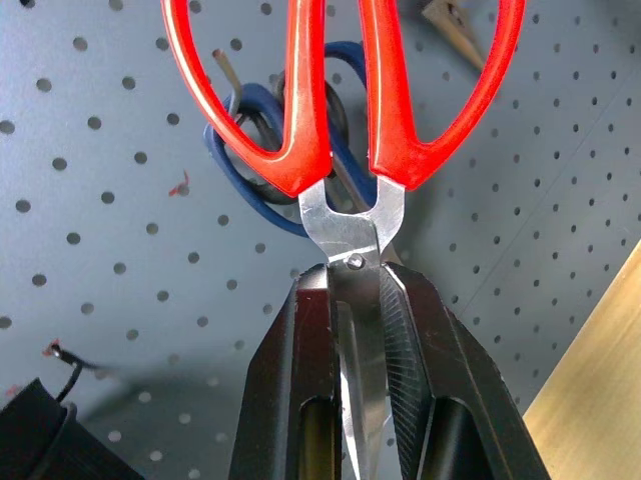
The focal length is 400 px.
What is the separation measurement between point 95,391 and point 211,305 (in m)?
0.067

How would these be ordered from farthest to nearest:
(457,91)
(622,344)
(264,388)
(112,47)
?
(622,344) > (457,91) > (112,47) > (264,388)

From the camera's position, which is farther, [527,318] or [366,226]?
[527,318]

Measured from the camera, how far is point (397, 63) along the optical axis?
0.090 m

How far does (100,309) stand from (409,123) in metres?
0.164

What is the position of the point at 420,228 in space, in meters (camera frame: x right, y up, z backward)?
(0.062, 0.011, -0.233)

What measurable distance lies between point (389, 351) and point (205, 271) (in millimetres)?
132

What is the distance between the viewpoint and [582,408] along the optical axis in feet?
0.845

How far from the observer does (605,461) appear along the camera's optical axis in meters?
0.233

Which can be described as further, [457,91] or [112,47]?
[457,91]

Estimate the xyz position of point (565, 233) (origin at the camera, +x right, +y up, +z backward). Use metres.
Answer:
(0.176, 0.010, -0.273)

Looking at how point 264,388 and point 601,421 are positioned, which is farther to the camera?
point 601,421

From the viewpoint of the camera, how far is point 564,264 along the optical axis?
27.7 cm

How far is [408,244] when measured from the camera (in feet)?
0.760

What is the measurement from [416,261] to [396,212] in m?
0.144

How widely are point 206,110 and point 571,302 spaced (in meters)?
0.296

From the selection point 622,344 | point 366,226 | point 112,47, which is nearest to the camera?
point 366,226

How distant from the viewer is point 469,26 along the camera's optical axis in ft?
0.711

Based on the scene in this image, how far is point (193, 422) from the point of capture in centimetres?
20.9

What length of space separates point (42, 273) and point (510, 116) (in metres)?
0.270

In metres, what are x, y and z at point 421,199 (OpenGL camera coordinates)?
(0.062, 0.028, -0.230)

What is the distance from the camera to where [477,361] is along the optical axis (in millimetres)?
67

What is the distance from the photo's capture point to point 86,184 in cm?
17.5
